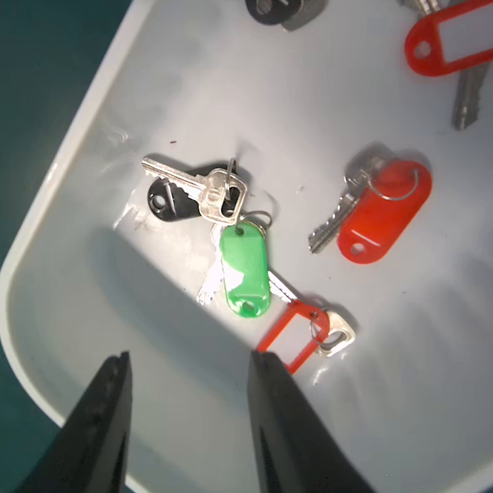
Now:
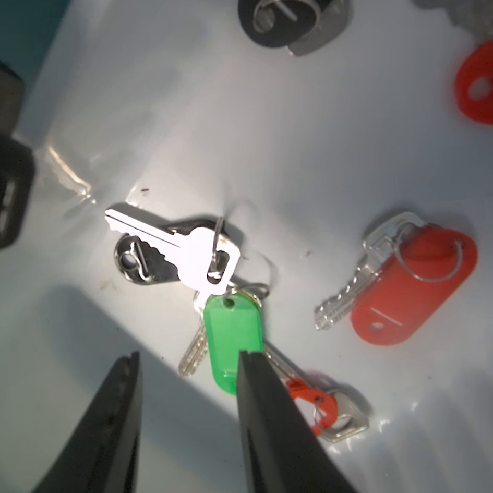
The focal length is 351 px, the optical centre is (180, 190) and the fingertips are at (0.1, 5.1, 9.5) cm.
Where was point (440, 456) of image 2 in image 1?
[414, 357]
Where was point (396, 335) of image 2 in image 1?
[374, 254]
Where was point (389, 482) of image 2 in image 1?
[374, 384]
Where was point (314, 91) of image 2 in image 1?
[303, 57]
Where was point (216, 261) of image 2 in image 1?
[229, 197]
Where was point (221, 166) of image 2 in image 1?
[233, 119]
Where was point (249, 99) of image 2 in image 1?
[254, 65]
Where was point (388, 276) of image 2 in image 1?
[365, 203]
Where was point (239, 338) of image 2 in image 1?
[248, 263]
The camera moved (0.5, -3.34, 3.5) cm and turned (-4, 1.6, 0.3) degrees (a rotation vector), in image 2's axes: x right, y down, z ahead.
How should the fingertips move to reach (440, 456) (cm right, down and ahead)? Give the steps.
In image 1: (414, 357)
Lens distortion: small
With the camera's turn undone = (414, 357) rotated by (4, -1.6, -0.3) degrees = (394, 324)
Disparity in y = 324 - 456 = -132 px
Pixels from centre = 324 - 190 = 134 px
Depth = (focal length * move down - pixels from centre * move ahead) / disparity = (351 * (-3.34) - 134 * 3.5) / (-132) = (-1172.34 - 469) / (-132) = -1641.34 / (-132) = 12.4 cm
Right of the camera ~ 9.2 cm
Down from the camera ~ 8.8 cm
From the fingertips = (right, down, depth) - fingertips = (9.2, 8.8, 12.4) - (0.1, 5.1, 9.5) = (9.1, 3.7, 2.9) cm
Between the fingers? no
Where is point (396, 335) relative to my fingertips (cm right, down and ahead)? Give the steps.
In image 1: (374, 254)
Lens distortion: small
With the camera's turn undone = (374, 254) rotated by (4, -1.6, -0.3) degrees = (360, 227)
Disparity in y = 227 - 335 = -108 px
Pixels from centre = 227 - 190 = 37 px
Depth = (focal length * move down - pixels from centre * move ahead) / disparity = (351 * (-3.34) - 37 * 3.5) / (-108) = (-1172.34 - 129.5) / (-108) = -1301.84 / (-108) = 12.1 cm
Right of the camera ~ 7.5 cm
Down from the camera ~ 4.7 cm
From the fingertips = (right, down, depth) - fingertips = (7.5, 4.7, 12.1) - (0.1, 5.1, 9.5) = (7.4, -0.4, 2.6) cm
Between the fingers? no
